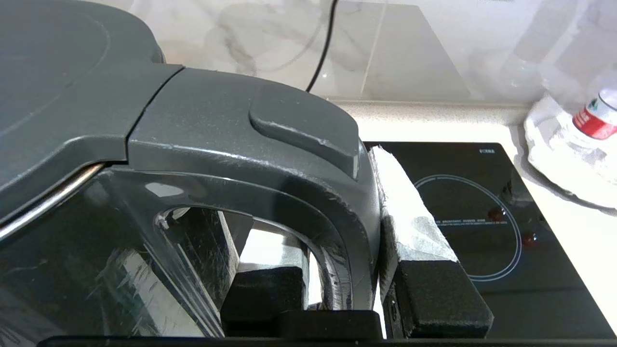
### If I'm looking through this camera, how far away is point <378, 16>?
46.6 cm.

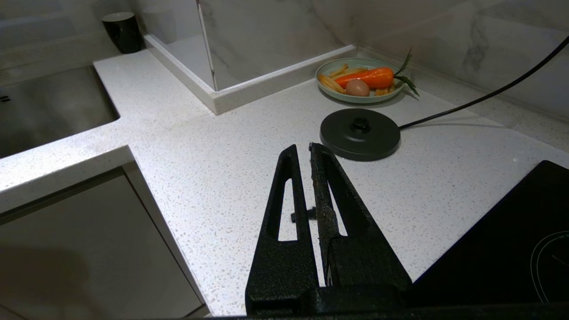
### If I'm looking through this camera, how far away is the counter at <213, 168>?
47.2 cm.

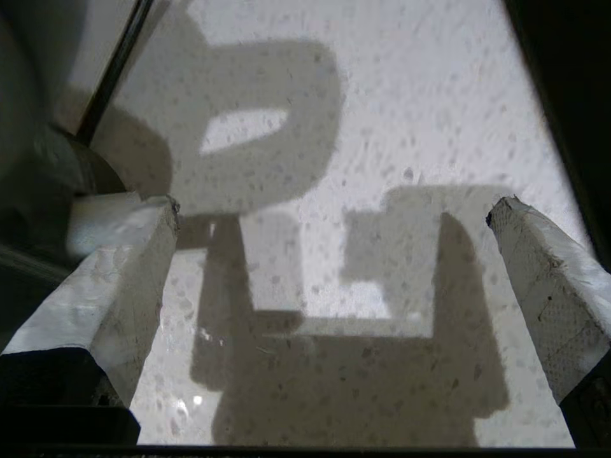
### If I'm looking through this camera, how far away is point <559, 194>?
15.2 cm.

